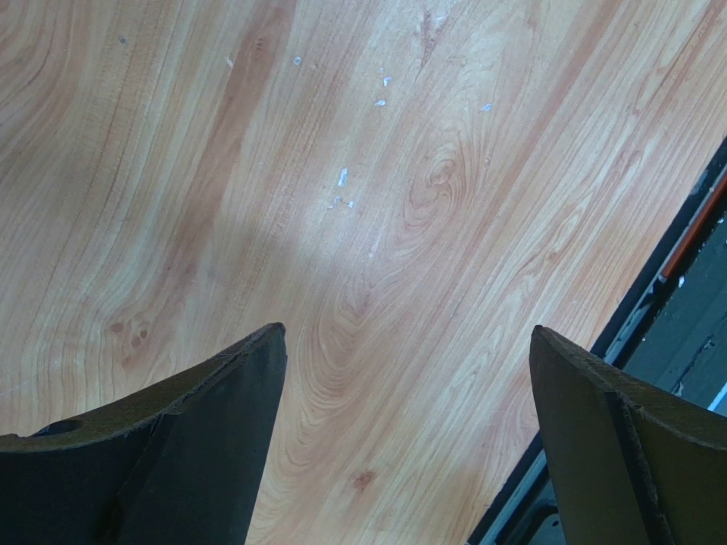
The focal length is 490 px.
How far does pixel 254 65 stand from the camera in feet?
0.68

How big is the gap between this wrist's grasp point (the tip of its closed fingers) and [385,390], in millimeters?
154

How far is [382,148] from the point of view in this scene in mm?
235

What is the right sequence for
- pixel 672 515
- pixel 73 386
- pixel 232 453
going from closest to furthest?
1. pixel 672 515
2. pixel 232 453
3. pixel 73 386

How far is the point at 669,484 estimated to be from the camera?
0.07m

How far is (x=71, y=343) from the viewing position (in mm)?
235

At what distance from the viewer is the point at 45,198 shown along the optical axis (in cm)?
20.9

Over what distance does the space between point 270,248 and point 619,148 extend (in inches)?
7.96

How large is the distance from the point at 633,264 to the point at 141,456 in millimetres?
315

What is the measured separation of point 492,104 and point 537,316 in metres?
0.14

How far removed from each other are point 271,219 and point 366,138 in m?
0.06

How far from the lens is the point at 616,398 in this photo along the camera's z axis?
3.35 inches

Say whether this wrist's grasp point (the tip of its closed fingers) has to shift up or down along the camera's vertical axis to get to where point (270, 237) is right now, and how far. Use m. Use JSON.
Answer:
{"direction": "up", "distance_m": 0.037}

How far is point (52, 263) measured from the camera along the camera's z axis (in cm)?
21.9

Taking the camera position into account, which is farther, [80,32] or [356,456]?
[356,456]

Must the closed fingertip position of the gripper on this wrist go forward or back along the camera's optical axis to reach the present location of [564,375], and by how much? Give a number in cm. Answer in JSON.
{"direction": "back", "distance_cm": 3.8}

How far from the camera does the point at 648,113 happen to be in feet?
0.87

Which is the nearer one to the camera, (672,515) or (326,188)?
(672,515)

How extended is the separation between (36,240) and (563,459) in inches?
8.50

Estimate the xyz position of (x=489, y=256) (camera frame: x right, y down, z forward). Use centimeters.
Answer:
(7.2, -0.9, 27.5)

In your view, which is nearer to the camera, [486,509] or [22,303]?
[22,303]

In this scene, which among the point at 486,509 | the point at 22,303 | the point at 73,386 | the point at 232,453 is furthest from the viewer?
the point at 486,509

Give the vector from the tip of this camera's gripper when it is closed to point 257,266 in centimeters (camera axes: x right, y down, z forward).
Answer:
(-6.4, -2.3, 9.4)

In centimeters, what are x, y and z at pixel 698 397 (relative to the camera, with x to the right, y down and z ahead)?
(27.3, 10.2, 37.3)

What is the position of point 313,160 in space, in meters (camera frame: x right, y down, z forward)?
(-0.022, -0.052, 0.229)

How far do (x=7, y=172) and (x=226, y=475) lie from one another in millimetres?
167

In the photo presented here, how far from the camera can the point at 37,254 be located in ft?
0.71
